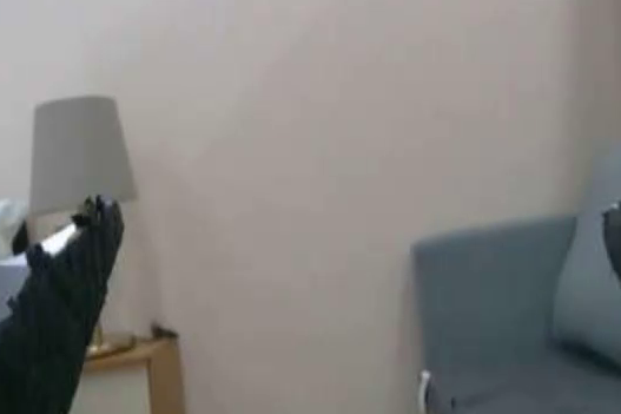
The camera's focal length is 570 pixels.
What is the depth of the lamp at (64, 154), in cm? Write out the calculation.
Physical size ≈ 26.5 cm
Edges: (32, 159), (125, 145)
Apparent size = √((125 - 32)² + (159 - 145)²) = 94 px
Depth = focal length · physical size / apparent size = 570 · 26.5 / 94 = 160.7 cm
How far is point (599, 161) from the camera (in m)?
1.66
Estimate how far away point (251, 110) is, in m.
1.97
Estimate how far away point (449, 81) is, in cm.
194.8
